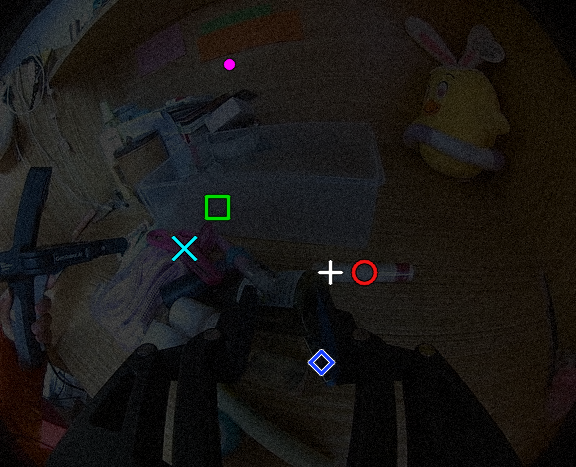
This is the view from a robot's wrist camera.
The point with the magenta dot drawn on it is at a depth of 12.6 inches.
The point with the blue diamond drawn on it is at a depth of 4.9 inches.
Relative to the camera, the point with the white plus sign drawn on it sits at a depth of 6.8 inches.
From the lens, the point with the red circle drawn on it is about 6.5 inches away.
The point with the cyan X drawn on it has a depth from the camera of 7.8 inches.
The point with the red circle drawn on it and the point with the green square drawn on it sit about 5.7 inches from each other.
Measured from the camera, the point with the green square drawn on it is 8.2 inches away.
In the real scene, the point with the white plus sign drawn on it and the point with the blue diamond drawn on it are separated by 2.9 inches, point to point.
